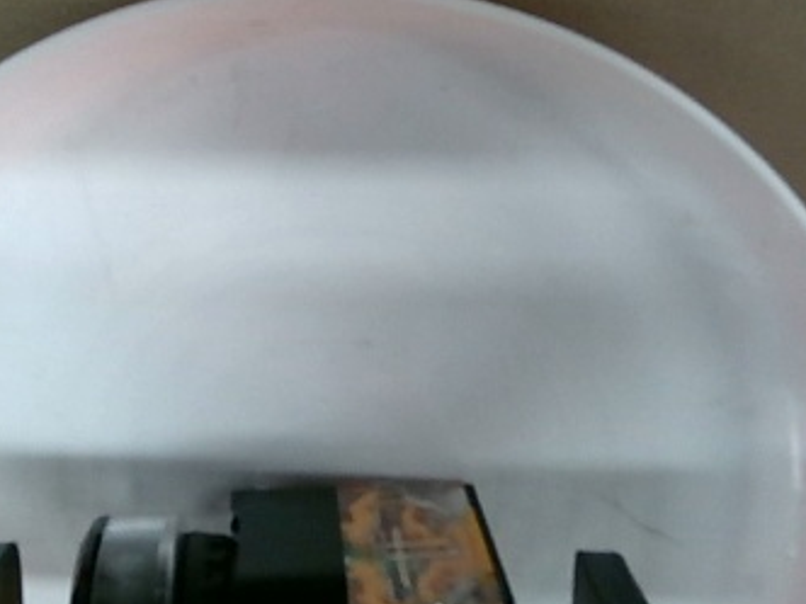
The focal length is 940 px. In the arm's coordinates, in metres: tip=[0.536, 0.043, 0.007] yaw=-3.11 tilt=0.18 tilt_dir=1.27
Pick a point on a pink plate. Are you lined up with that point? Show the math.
Pink plate: pixel (341, 253)
Where the gripper would land: (305, 573)
Error right in the image ≈ 0.007 m
Error up in the image ≈ 0.056 m
Image right, in the arm's axes = (cos(yaw), sin(yaw)) = (cos(-3.11), sin(-3.11)) = (-1.000, -0.032)
Image up, in the arm's axes = (-sin(yaw), cos(yaw)) = (0.032, -1.000)
Move = error right × image right + error up × image up = 0.007 × (-1.000, -0.032) + 0.056 × (0.032, -1.000) = (-0.005, -0.056) m
Target = tip + move = (0.536, 0.043) + (-0.005, -0.056) = (0.531, -0.013) m
Length of the move = √((-0.005)² + (-0.056)²) = 0.056 m
Lined up (within 0.02 m)? 0.056 ≥ 0.02, so no
